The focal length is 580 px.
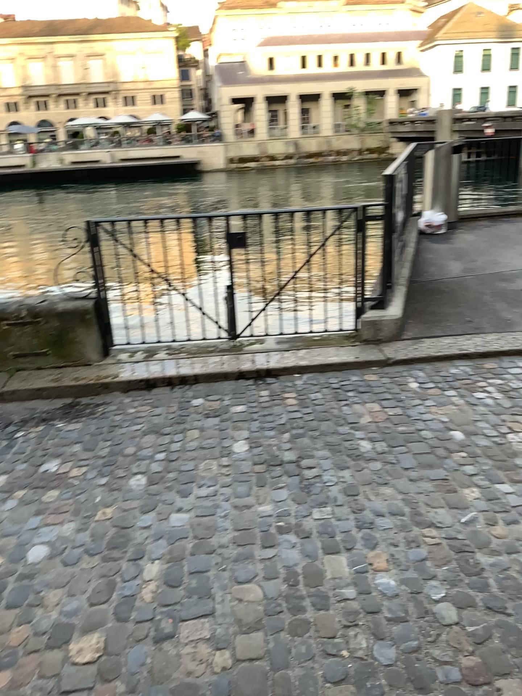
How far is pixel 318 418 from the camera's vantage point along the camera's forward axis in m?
3.38

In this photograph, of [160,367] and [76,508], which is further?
[160,367]

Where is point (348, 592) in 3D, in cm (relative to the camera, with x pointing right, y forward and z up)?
(30, 200, -85)

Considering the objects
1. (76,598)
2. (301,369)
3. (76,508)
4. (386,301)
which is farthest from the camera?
(386,301)

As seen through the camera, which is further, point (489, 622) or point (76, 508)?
point (76, 508)

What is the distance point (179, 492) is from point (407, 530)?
1.05 meters

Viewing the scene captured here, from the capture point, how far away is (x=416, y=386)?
146 inches

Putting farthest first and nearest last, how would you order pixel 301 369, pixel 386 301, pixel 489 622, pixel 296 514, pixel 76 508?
1. pixel 386 301
2. pixel 301 369
3. pixel 76 508
4. pixel 296 514
5. pixel 489 622

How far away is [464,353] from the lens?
13.6 feet

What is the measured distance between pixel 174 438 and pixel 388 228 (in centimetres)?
240

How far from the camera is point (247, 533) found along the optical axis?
2.37 m

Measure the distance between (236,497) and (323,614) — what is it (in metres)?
0.81

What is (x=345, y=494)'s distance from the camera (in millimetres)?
2590

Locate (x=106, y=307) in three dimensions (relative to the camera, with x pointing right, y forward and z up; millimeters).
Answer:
(-1203, 4477, 299)

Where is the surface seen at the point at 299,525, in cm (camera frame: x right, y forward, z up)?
(15, 240, -74)

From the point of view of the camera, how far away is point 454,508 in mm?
2434

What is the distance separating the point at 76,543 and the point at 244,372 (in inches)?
77.3

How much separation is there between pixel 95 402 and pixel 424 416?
2124mm

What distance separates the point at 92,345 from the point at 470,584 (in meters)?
3.17

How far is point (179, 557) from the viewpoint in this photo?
7.39 feet

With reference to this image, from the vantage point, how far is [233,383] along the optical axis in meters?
4.04

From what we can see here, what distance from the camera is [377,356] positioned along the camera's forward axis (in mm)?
4215

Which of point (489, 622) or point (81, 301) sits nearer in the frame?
point (489, 622)
